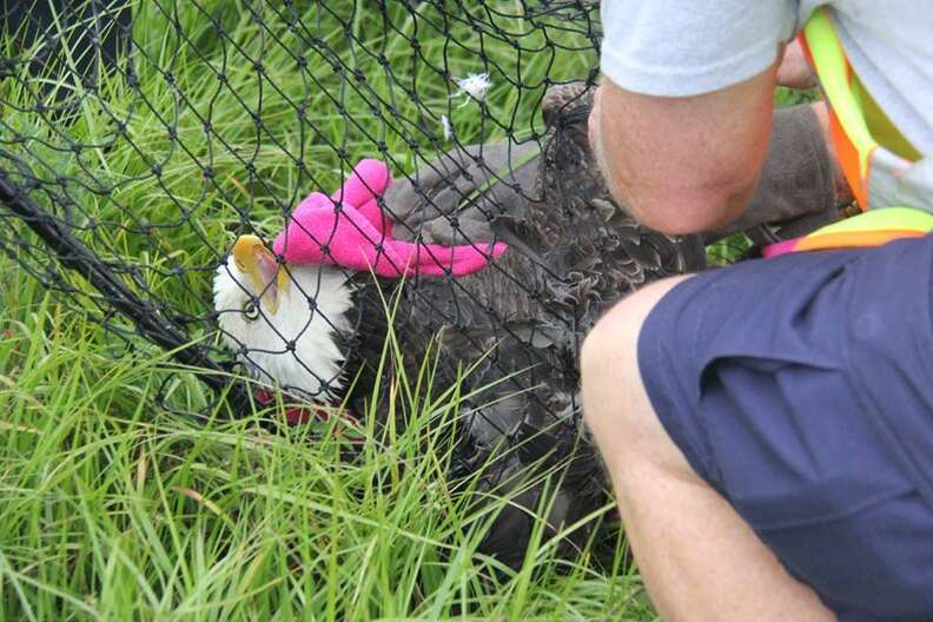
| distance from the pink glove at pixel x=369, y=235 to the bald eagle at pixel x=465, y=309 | 0.09m |
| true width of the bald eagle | 0.38m |
